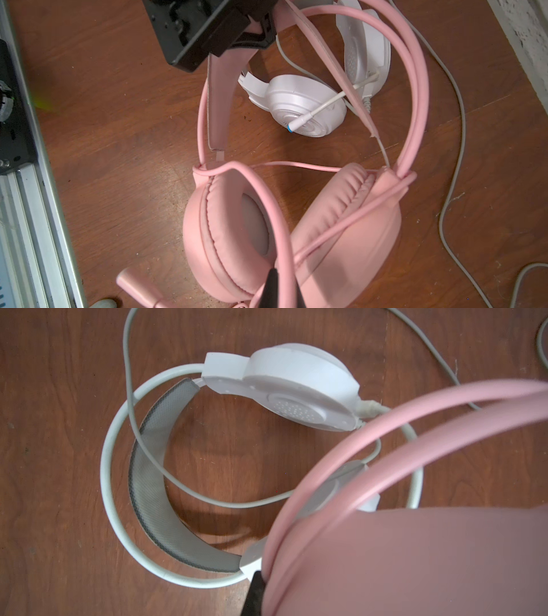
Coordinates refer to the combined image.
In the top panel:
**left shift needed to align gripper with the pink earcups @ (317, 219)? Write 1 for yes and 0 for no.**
0

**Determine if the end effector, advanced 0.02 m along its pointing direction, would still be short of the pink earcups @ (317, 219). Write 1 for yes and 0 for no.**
1

